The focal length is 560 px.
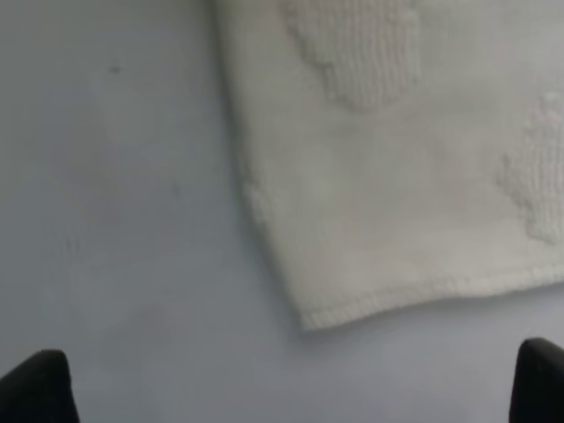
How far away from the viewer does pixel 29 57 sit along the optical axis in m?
0.129

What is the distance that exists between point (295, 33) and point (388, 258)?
0.202ft

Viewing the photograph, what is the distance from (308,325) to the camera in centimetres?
15.1

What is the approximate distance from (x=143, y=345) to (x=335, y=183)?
0.071 m

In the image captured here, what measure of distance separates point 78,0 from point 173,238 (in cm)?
6.0

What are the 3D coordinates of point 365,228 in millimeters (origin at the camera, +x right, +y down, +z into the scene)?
(22, 4, 145)

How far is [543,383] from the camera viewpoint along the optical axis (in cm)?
10.6

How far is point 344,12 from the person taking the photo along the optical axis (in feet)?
0.410

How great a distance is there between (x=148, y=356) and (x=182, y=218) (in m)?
0.044

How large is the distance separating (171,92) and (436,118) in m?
0.063

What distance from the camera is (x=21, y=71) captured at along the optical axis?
0.428 feet

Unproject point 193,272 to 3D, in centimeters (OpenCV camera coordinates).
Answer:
(-2.4, 1.6, 15.0)

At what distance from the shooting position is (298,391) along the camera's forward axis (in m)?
0.165

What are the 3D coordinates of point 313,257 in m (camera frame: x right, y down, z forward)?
(0.008, 0.012, 0.145)

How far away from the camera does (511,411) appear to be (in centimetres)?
12.1

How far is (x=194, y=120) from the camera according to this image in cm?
13.4

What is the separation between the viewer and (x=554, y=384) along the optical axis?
102mm
